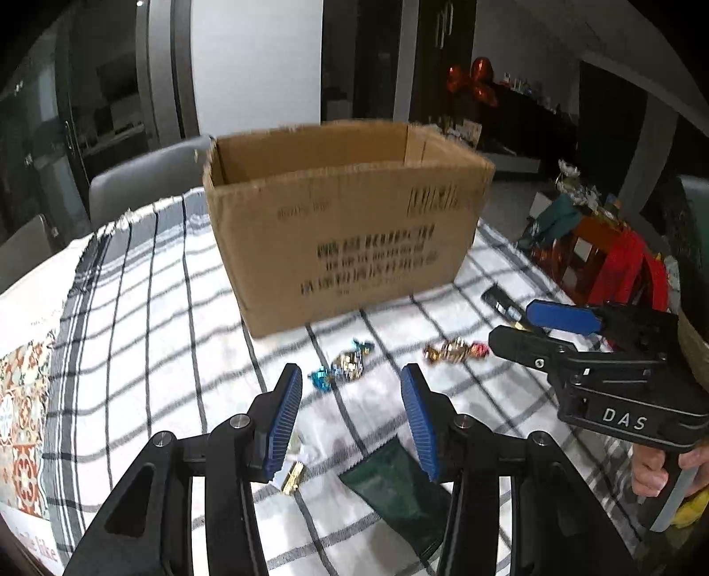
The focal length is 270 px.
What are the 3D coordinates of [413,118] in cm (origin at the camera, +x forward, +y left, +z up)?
(202.6, -56.1, 165.7)

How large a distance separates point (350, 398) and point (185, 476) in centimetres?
16.1

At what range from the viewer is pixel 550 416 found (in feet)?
0.630

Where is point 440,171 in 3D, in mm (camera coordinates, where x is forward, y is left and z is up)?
(177, -66, 96)

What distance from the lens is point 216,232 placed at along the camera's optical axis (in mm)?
153

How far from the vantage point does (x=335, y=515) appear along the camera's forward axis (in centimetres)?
14.7

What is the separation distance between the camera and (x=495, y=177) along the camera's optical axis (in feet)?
8.227

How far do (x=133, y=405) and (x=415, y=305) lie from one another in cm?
30.7

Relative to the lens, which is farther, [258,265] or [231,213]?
[258,265]

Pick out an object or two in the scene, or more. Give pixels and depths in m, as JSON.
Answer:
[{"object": "small gold-trimmed wrapper", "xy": [294, 472], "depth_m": 0.163}, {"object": "dark green packet", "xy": [394, 492], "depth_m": 0.153}, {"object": "blue-and-gold candy", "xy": [343, 366], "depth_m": 0.218}, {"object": "checked cloth", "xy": [146, 310], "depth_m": 0.260}, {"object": "cardboard box", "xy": [350, 239], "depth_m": 0.198}]

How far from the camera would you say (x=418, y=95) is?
185.3 cm

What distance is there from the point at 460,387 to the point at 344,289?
0.446 ft

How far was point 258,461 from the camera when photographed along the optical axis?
6.6 cm

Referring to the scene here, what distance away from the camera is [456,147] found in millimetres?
231

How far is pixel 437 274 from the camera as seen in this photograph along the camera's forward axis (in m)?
0.277

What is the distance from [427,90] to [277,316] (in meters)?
2.585

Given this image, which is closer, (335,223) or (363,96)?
(335,223)

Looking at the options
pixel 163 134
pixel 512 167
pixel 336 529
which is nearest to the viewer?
pixel 336 529
